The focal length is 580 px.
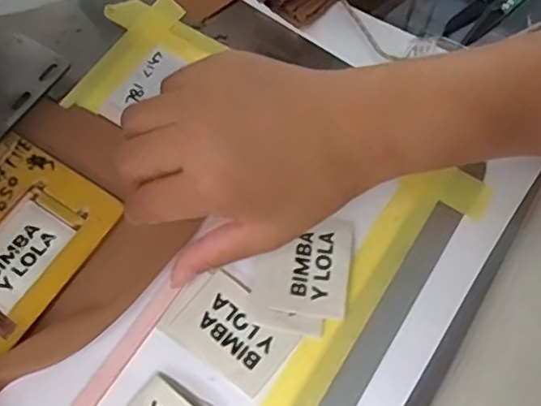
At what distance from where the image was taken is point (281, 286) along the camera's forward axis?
1.020 ft

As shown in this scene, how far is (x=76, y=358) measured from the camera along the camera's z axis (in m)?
0.30

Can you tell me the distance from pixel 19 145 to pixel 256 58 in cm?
17.4

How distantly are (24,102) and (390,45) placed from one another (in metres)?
0.24

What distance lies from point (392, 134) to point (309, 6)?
6.29 inches

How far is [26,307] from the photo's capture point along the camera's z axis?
312 mm

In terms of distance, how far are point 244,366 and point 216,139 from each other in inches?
4.70

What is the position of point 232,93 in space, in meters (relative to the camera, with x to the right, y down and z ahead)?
(-0.017, -0.049, 0.259)

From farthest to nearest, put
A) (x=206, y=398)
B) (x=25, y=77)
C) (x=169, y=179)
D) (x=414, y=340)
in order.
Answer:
(x=25, y=77)
(x=414, y=340)
(x=206, y=398)
(x=169, y=179)

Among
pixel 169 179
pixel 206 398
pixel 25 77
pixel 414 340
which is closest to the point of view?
pixel 169 179

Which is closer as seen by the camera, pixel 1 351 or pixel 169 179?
pixel 169 179

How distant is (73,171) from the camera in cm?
34.6

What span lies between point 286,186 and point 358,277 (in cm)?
8.0

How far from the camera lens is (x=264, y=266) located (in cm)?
31.9

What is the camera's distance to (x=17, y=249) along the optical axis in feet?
1.08

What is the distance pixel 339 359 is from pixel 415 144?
0.12 metres

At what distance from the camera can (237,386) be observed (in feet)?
0.96

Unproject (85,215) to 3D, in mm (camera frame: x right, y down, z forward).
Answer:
(-108, 7, 336)

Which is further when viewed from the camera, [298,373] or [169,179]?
[298,373]

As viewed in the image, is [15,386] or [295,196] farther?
[15,386]

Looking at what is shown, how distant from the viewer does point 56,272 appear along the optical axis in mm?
322

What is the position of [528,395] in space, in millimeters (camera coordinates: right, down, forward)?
(136, 101, 304)

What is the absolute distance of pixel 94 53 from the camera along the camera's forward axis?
15.40 inches
